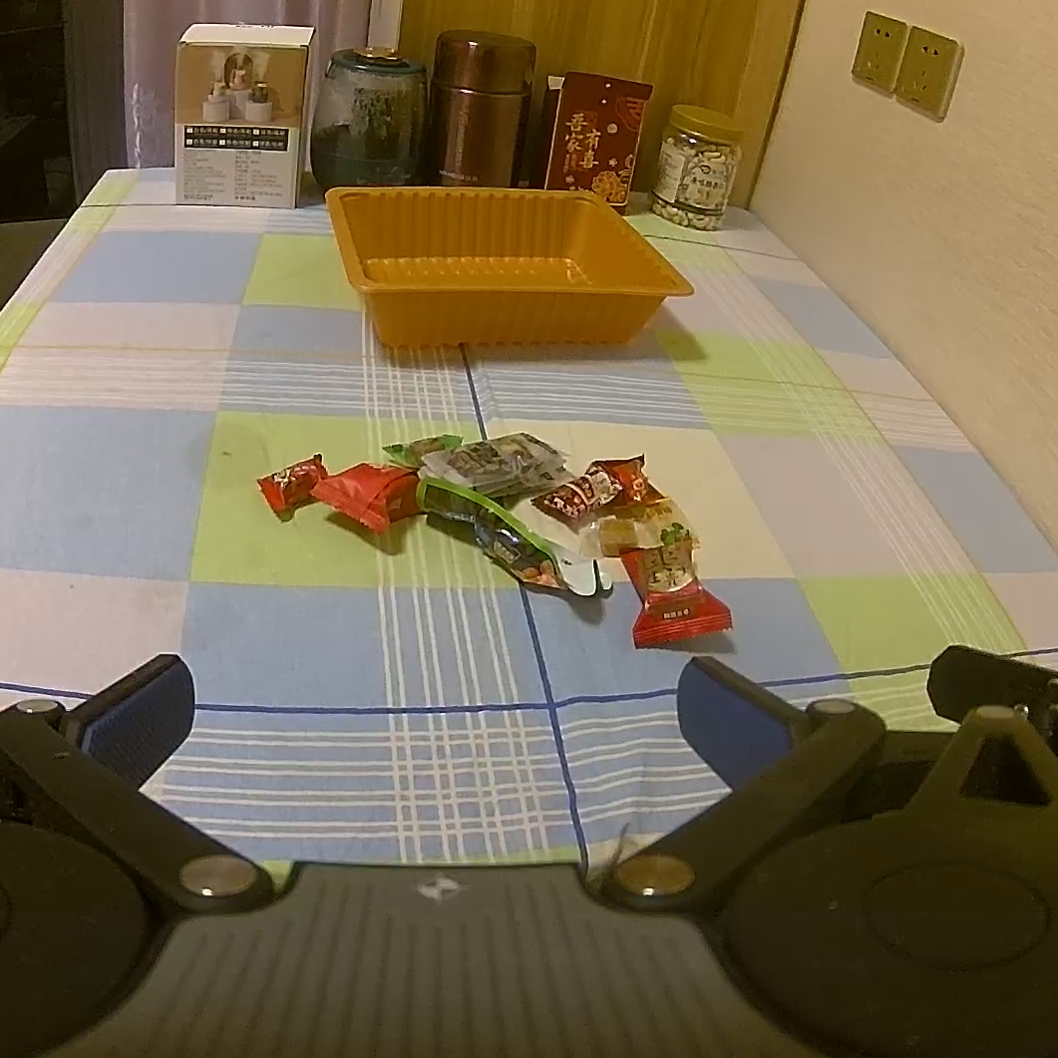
Suppose a drawer is sized exactly for the white box seen at (237, 77). Could the red packet seen at (376, 496) go in it?
A: yes
B: no
A: yes
If the white box seen at (237, 77) rested centered on top of the red packet seen at (376, 496), would it hide the red packet seen at (376, 496) from a camera looking straight down?
A: yes
B: no
A: yes
